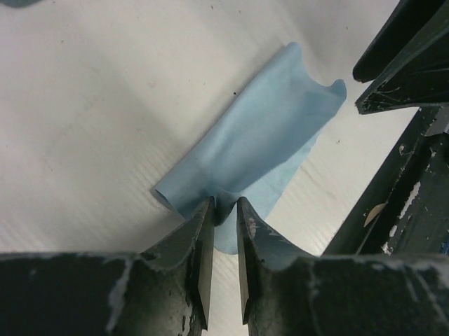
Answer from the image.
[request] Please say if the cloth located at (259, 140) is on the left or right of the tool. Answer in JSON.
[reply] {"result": "right"}
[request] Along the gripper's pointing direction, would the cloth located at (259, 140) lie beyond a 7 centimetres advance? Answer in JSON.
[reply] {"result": false}
